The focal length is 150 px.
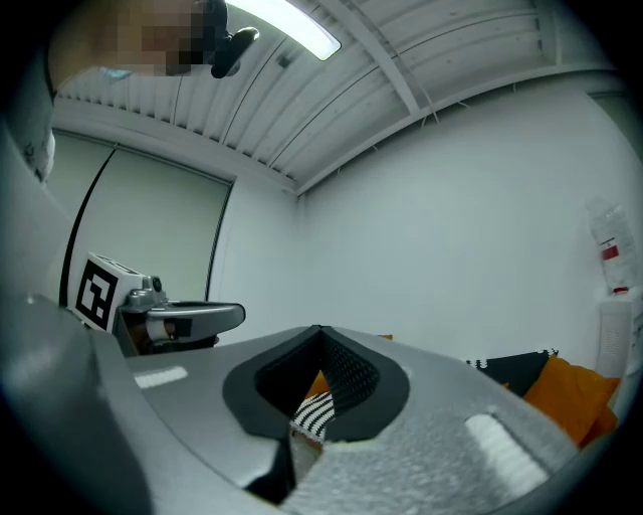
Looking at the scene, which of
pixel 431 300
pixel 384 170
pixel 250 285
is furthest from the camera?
pixel 250 285

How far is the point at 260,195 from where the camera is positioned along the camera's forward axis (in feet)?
6.087

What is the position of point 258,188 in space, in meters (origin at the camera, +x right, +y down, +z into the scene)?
(-0.852, -0.889, 1.848)

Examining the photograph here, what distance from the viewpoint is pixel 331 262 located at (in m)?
1.634

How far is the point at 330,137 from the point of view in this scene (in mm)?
1488

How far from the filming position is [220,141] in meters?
1.385

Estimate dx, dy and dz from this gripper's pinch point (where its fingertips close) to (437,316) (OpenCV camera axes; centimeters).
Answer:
(78.1, 36.0, 73.1)

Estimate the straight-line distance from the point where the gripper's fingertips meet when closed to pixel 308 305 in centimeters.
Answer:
174.3

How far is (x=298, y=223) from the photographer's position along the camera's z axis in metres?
2.153

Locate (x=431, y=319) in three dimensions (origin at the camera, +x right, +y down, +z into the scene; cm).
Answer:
(74.5, 44.0, 86.2)

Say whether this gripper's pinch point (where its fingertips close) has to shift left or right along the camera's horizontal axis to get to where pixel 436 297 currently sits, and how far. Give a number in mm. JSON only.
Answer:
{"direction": "right", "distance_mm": 782}

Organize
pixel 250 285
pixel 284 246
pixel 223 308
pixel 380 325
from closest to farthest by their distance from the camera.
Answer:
pixel 223 308 → pixel 380 325 → pixel 250 285 → pixel 284 246

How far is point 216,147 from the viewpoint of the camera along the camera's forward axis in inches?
54.56

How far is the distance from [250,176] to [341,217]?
133.1 centimetres

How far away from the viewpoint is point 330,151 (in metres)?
1.675

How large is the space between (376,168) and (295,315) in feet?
6.417

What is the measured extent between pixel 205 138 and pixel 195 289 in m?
1.756

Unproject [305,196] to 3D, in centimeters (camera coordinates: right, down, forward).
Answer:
(-25.5, -90.0, 224.4)

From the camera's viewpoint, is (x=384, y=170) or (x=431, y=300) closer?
(x=431, y=300)

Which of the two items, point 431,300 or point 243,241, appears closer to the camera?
point 431,300

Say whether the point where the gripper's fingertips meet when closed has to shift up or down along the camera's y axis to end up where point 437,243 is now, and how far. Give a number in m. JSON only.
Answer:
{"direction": "up", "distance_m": 0.132}

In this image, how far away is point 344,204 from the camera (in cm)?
165.0

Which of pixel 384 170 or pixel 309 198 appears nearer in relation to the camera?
pixel 384 170

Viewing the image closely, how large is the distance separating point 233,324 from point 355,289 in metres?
1.300

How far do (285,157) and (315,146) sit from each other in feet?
1.428

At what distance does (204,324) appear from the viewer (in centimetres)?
11.8

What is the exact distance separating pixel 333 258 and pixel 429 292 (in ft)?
3.204
